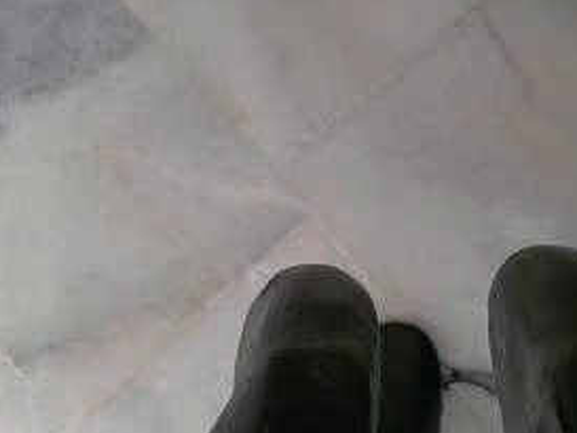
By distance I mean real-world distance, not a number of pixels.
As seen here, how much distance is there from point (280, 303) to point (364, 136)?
555mm

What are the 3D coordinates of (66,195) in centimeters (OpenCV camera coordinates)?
(-16.6, -1.5, 67.5)

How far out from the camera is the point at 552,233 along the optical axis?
0.631 metres

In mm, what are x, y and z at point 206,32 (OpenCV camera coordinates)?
(-60, -137, 667)

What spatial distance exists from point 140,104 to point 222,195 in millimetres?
93

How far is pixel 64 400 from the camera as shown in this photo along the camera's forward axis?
2.197 feet

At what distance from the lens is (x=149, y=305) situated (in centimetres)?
66.5

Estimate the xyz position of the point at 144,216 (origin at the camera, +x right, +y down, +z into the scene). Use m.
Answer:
(-0.107, 0.001, 0.667)

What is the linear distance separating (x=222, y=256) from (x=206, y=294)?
0.103 feet

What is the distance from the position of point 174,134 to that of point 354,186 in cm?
14.1

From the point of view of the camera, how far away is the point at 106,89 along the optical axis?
2.211 ft

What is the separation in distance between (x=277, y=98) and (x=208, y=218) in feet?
0.343

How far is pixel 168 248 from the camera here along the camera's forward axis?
66.4 cm

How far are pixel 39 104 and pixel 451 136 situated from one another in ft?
1.024

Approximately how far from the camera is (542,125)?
63.5 centimetres

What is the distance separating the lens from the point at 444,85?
64.5 cm

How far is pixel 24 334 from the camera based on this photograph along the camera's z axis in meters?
0.675

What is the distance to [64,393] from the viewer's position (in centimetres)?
67.0
